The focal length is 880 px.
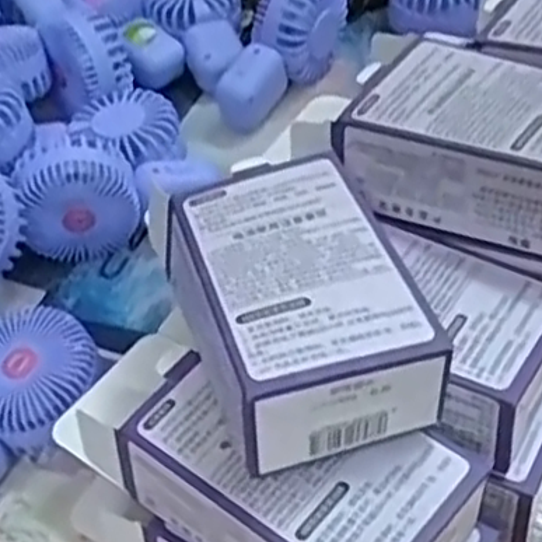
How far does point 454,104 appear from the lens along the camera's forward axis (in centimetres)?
42.1

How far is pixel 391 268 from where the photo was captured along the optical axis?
13.69 inches

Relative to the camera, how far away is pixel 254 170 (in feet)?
1.336

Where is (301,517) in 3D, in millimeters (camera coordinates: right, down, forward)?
(12, 93, 329)

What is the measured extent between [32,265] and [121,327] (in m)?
0.078

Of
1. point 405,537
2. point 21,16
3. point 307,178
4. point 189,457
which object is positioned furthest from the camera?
point 21,16

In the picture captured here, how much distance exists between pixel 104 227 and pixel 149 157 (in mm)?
59

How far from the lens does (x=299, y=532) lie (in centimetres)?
32.5

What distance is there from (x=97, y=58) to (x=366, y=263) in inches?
12.79

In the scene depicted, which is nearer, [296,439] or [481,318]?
[296,439]

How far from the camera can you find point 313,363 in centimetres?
31.2

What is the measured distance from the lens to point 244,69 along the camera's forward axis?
61.3 cm

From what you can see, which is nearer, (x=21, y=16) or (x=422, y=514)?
(x=422, y=514)

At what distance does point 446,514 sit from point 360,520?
0.108 feet

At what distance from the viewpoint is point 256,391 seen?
1.004 ft

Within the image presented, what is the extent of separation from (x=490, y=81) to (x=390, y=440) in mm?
190

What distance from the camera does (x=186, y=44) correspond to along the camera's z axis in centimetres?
65.6

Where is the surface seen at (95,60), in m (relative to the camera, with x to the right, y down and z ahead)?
(-0.117, -0.141, 0.601)

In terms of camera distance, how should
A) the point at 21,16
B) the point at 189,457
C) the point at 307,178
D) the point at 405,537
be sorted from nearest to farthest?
the point at 405,537 → the point at 189,457 → the point at 307,178 → the point at 21,16

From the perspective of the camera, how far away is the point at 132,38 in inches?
25.89

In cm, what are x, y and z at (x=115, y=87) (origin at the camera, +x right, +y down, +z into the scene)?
(-10.5, -12.4, 60.8)

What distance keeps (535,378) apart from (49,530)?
0.247 m

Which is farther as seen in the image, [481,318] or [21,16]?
[21,16]
